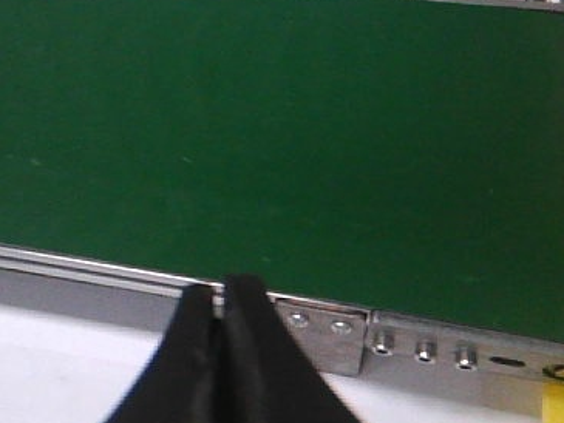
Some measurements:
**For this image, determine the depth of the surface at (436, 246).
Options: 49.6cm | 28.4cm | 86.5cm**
28.4cm

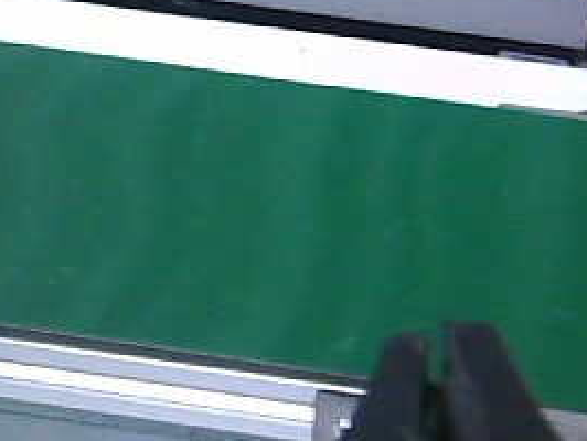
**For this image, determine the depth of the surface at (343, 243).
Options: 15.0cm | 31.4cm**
31.4cm

